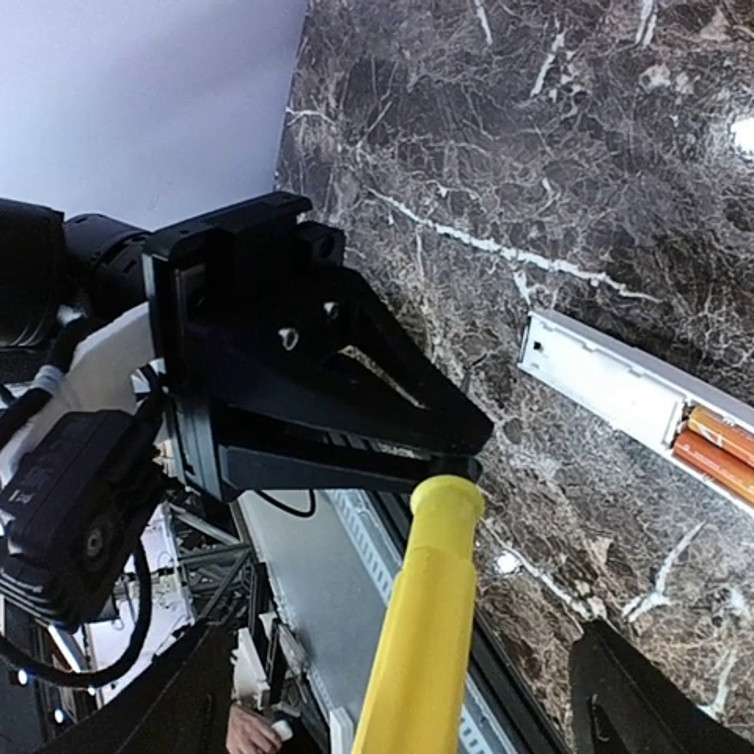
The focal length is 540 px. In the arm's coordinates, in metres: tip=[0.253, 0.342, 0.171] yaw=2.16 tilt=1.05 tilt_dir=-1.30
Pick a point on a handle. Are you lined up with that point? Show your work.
Handle: at (424, 629)
Going straight down, the gripper lands at: (403, 651)
Gap right in the image ~ 0.000 m
Gap up in the image ~ 0.004 m
Image right, in the arm's axes = (cos(yaw), sin(yaw)) = (cos(2.16), sin(2.16)) = (-0.556, 0.831)
Image up, in the arm's axes = (-sin(yaw), cos(yaw)) = (-0.831, -0.556)
Move = gap right * image right + gap up * image up = 0.000 * (-0.556, 0.831) + 0.004 * (-0.831, -0.556) = (-0.003, -0.002) m
Target = tip + move = (0.253, 0.342) + (-0.003, -0.002) = (0.250, 0.340) m
Distance to move = sqrt((-0.003)**2 + (-0.002)**2) = 0.004 m
Lined up (within 0.02 m)? 0.004 < 0.02, so yes
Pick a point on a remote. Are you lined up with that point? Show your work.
Remote: at (621, 388)
Going straight down, the gripper lands at: (403, 651)
Gap right in the image ~ -0.058 m, ignoring height (the point only appears right of the landing spot because of the viewpoint)
Gap up in the image ~ 0.027 m
Image right, in the arm's axes = (cos(yaw), sin(yaw)) = (cos(2.16), sin(2.16)) = (-0.556, 0.831)
Image up, in the arm's axes = (-sin(yaw), cos(yaw)) = (-0.831, -0.556)
Move = gap right * image right + gap up * image up = -0.058 * (-0.556, 0.831) + 0.027 * (-0.831, -0.556) = (0.010, -0.063) m
Target = tip + move = (0.253, 0.342) + (0.010, -0.063) = (0.263, 0.279) m
Distance to move = sqrt(0.010**2 + (-0.063)**2) = 0.064 m
Lined up (within 0.02 m)? 0.064 >= 0.02, so no
